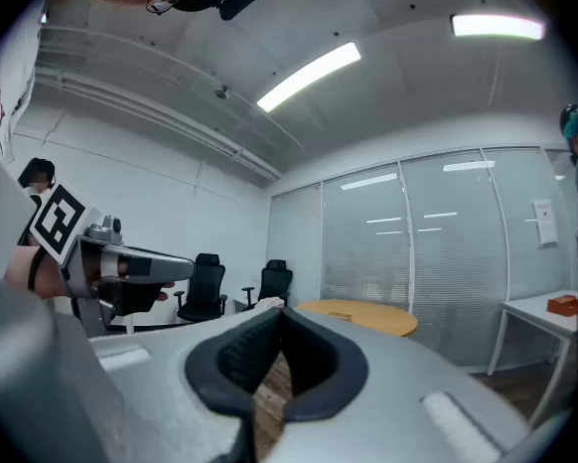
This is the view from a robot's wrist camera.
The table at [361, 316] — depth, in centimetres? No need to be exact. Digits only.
105

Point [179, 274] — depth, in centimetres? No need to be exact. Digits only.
15

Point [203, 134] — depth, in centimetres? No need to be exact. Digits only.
179

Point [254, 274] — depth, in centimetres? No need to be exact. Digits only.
273

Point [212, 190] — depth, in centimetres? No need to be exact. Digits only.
232

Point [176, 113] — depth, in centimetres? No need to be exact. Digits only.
138

